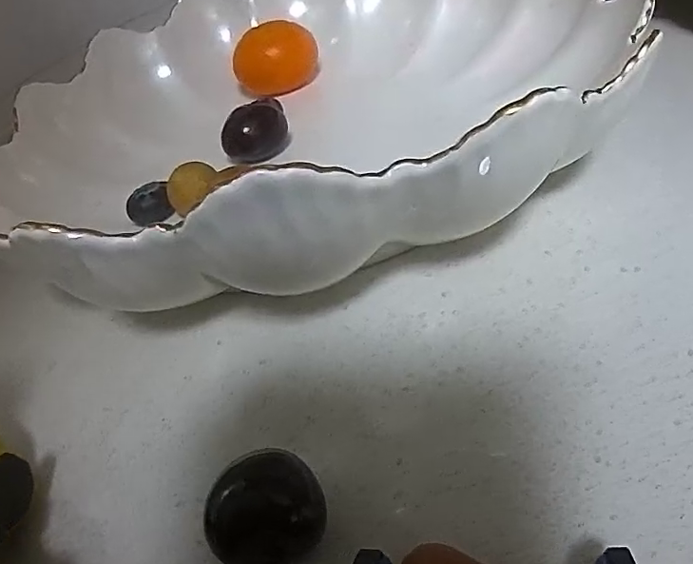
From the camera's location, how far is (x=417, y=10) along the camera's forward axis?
30.9cm

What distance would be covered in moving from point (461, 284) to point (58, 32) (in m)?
0.325

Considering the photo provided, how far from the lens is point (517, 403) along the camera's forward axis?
0.478 feet

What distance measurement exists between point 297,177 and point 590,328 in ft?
0.320

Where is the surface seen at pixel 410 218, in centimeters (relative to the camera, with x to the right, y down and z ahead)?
(1.5, -1.6, 14.5)

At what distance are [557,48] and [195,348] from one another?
0.649 ft

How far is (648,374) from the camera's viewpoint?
143mm

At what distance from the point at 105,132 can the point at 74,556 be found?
21.1cm

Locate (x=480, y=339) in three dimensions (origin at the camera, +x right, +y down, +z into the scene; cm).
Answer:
(3.9, 1.6, 16.5)

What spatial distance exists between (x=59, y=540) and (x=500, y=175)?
160 mm

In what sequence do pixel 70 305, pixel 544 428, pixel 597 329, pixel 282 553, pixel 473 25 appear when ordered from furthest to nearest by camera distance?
pixel 473 25, pixel 70 305, pixel 597 329, pixel 544 428, pixel 282 553

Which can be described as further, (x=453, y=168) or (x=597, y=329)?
(x=597, y=329)

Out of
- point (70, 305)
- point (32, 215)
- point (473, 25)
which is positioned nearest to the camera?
point (32, 215)

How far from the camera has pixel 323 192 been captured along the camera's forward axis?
0.121 meters

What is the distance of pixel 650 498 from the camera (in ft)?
0.381

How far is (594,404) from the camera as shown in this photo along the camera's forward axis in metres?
0.140

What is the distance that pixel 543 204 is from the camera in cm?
20.7

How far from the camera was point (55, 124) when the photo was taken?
259mm

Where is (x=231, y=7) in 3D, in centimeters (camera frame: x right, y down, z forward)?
(-7.7, -16.6, 32.2)

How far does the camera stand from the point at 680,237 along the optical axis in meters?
0.181

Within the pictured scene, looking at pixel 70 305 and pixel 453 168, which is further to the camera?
pixel 70 305

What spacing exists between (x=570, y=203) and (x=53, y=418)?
0.201 m
